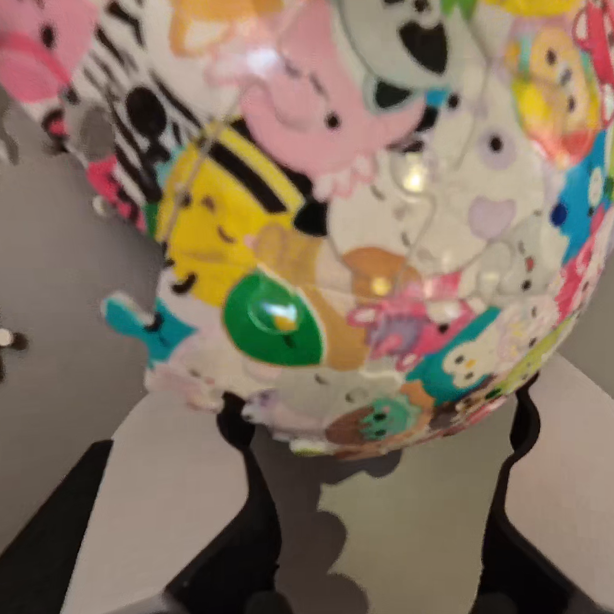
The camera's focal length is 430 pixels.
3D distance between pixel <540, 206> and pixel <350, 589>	17.2 cm
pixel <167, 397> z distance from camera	10.2 cm
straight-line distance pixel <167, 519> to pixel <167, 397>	3.5 cm
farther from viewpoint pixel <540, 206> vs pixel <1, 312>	pixel <1, 312>
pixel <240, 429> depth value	9.9 cm
